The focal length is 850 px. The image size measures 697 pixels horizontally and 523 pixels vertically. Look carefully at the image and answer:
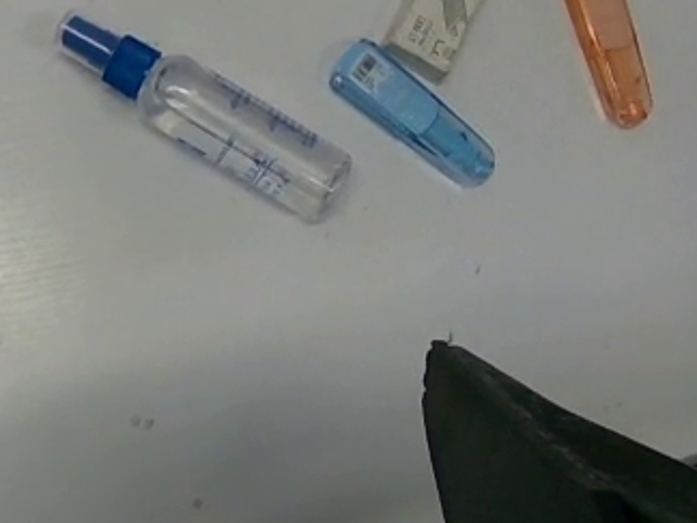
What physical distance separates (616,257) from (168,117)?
0.727 ft

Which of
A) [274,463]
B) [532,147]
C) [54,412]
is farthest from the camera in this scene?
[532,147]

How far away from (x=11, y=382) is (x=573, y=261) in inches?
10.13

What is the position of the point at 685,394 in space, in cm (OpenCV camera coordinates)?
(15.7, 6.3, 42.5)

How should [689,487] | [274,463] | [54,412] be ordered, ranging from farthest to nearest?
[274,463], [54,412], [689,487]

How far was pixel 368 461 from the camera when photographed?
36.8 cm

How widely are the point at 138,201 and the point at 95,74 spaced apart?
0.056m

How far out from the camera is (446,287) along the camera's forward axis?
15.26 inches

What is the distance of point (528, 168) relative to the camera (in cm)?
40.8

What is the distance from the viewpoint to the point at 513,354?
15.59 inches

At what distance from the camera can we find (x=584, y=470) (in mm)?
91

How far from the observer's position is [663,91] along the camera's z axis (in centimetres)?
43.8

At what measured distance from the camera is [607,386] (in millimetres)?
411

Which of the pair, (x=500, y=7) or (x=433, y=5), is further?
(x=500, y=7)

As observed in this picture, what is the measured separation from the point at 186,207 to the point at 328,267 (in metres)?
0.067

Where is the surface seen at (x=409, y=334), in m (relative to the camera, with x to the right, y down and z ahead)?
(0.026, 0.032, 0.380)

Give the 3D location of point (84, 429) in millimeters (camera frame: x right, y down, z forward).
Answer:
(-105, 67, 328)

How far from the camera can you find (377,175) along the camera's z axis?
1.251 feet

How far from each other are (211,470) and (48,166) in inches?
5.57

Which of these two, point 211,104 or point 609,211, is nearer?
point 211,104

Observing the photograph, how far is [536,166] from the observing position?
0.409 metres

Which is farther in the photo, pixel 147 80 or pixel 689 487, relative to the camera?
pixel 147 80
